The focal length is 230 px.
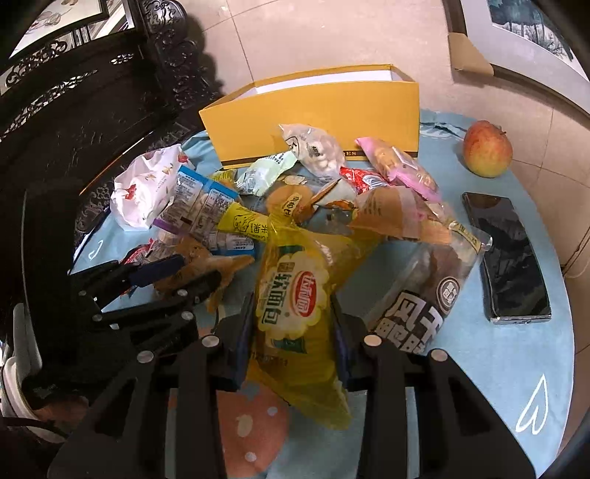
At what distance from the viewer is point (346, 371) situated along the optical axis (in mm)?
67

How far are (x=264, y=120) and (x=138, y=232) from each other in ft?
0.911

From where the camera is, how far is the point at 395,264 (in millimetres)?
180

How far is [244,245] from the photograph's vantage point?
21.9 centimetres

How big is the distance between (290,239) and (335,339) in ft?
0.174

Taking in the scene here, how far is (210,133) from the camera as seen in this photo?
32.8cm

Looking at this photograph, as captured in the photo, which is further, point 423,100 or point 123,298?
point 423,100

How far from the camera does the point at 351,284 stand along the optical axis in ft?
0.587

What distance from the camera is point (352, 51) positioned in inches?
13.41

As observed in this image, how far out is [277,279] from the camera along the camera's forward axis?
0.103 meters

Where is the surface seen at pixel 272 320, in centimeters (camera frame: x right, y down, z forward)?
(-0.8, 3.4, 9.3)

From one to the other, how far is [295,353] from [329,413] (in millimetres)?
42

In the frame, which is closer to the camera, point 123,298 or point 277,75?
point 123,298

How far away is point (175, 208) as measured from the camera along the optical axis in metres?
0.217

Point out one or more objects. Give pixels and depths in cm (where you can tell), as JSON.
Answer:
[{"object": "yellow bread packet", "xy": [290, 294], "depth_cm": 9.6}, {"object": "apple", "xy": [486, 148]}, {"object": "dark phone", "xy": [508, 258]}, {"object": "tan packet", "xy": [210, 263], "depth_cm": 19.3}]

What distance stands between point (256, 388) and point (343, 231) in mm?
151

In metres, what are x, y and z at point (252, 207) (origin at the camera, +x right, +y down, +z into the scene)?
(-0.051, -0.043, 0.284)

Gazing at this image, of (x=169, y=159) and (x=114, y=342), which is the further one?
(x=169, y=159)
